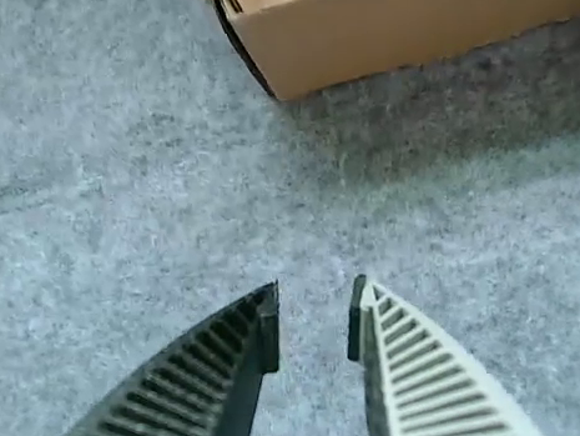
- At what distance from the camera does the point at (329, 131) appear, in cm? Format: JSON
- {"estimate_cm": 18.4}
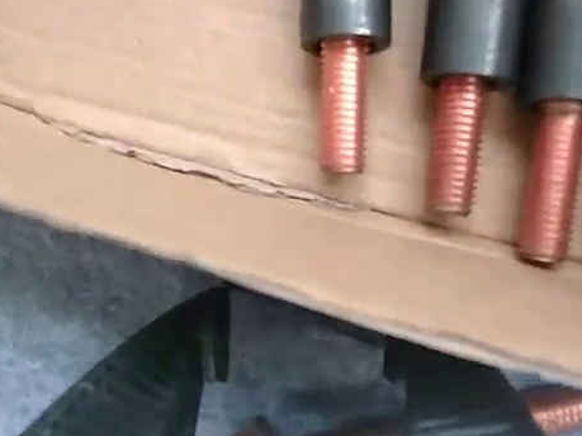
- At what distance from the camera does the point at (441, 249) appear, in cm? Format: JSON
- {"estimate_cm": 11.4}
